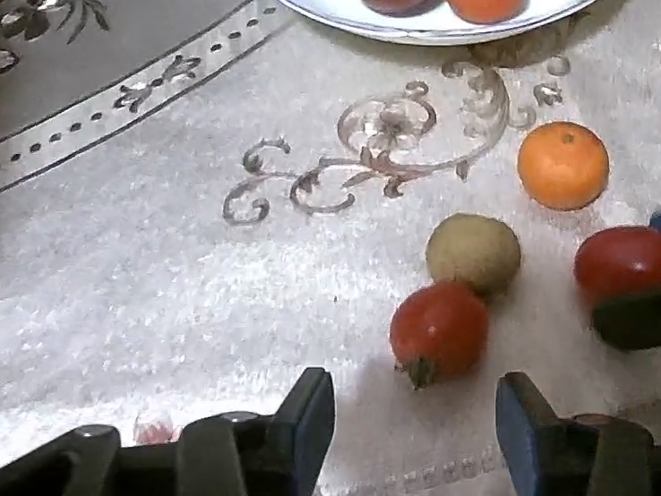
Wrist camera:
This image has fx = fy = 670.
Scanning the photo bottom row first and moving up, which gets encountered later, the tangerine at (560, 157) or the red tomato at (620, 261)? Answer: the tangerine
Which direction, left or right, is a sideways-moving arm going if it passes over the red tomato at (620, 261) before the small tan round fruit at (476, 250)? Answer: left
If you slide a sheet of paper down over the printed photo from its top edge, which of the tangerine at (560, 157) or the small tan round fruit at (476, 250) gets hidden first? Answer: the tangerine
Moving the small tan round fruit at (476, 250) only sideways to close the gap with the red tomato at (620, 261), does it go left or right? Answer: right
